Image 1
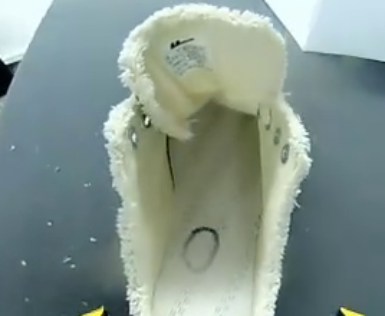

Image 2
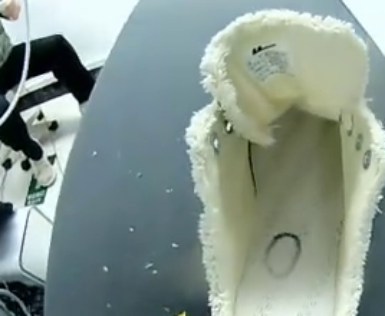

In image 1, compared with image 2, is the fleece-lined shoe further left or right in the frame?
left
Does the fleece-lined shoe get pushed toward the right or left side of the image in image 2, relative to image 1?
right
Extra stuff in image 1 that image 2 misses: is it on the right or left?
right
